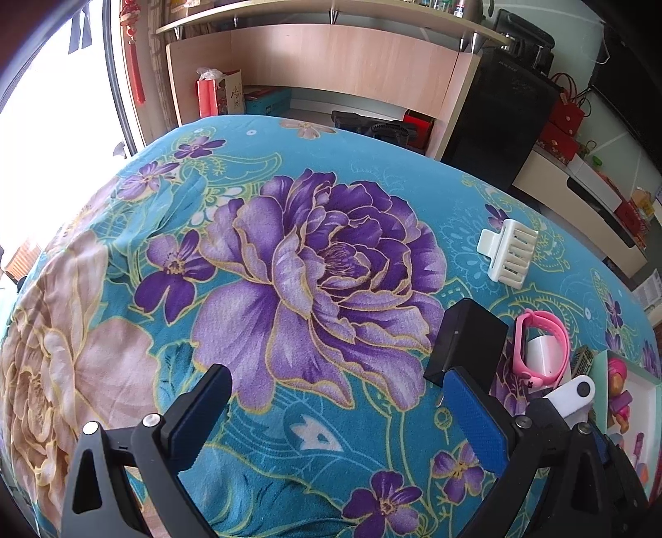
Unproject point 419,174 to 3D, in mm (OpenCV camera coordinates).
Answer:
(94, -132, 253)

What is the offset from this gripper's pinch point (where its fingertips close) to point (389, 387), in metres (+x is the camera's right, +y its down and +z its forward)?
(0.032, 0.021, 0.009)

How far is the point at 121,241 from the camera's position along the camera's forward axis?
153 mm

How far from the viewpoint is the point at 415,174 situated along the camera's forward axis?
251 mm

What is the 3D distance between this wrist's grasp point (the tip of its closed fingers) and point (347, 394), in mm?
24

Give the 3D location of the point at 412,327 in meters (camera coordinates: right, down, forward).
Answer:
(0.050, 0.023, 0.161)

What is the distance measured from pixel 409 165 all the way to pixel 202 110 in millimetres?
1191

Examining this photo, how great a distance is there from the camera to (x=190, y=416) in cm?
7.0

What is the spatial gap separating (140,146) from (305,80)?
941mm

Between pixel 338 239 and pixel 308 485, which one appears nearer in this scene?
pixel 308 485

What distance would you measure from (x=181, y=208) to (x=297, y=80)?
4.347ft

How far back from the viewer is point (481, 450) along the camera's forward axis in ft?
0.22

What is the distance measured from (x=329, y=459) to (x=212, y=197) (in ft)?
0.73

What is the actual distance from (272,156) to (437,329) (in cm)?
23.5

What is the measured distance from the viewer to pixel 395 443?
122 millimetres

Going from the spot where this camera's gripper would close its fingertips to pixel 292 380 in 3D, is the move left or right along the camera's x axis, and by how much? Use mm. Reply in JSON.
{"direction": "left", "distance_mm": 24}

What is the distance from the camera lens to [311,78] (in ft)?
3.19

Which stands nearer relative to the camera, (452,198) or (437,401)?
(437,401)

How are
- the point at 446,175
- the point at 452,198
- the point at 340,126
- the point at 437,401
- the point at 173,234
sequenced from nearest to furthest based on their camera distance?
the point at 437,401, the point at 173,234, the point at 452,198, the point at 446,175, the point at 340,126

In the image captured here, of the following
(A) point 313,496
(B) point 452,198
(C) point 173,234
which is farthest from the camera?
(B) point 452,198

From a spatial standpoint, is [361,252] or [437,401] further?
[361,252]

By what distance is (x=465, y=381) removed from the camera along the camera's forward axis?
0.302 ft

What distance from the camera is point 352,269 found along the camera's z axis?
180 mm

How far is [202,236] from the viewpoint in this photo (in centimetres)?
17.4

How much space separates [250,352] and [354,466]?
0.09 meters

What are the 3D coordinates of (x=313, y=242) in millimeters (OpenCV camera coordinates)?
(-17, -37, 188)

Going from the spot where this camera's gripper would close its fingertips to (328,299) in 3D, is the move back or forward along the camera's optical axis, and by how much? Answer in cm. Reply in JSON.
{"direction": "forward", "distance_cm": 3.3}
